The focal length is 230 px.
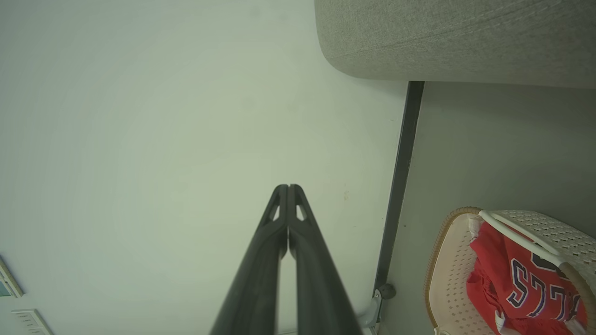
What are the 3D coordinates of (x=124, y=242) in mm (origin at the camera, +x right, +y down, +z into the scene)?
(-516, 171, 657)

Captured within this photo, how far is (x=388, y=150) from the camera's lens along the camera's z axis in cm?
69.3

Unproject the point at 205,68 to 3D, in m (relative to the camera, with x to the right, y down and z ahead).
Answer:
(-0.215, -0.262, 0.514)

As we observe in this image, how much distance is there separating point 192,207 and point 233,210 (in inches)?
4.58

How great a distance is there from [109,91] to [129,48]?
0.104 meters

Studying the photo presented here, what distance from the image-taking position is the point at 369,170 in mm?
714

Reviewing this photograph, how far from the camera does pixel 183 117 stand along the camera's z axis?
551 millimetres

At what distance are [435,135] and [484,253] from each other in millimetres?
360

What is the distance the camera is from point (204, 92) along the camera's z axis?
1.760 ft

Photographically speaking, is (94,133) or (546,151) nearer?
(546,151)

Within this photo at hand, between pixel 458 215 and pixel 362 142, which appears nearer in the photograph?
pixel 458 215

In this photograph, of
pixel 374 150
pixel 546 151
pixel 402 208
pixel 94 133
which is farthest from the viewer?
pixel 402 208

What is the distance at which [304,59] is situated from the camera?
1.785ft

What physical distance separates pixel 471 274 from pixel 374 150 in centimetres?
38.5

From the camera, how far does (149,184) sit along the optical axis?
0.600m

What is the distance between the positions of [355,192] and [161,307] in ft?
2.588

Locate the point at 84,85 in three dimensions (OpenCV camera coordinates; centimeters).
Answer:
(-46.4, -21.0, 47.1)

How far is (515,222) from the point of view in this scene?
0.324 m

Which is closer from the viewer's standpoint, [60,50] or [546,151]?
[546,151]

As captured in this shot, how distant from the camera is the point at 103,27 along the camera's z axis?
437 mm

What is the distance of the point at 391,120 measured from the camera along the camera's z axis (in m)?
0.652

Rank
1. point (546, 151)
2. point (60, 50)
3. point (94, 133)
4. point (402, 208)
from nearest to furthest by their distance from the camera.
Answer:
1. point (546, 151)
2. point (60, 50)
3. point (94, 133)
4. point (402, 208)

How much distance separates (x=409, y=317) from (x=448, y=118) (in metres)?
0.684
